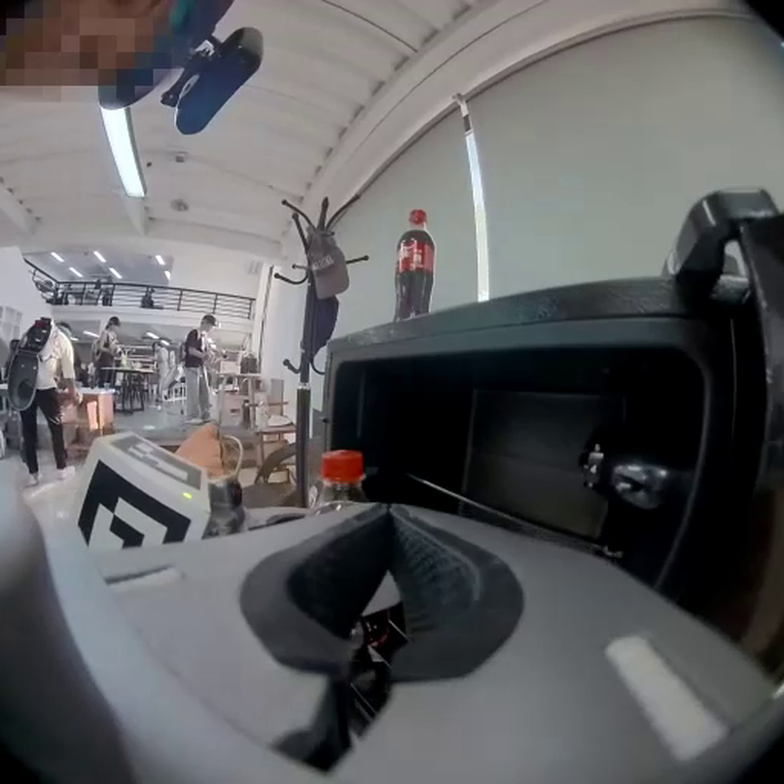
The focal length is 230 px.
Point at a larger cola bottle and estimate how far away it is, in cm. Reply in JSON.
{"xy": [415, 265], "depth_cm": 31.3}
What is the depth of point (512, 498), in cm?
39.2
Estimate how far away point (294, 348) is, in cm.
204.3
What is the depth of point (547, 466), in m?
0.347
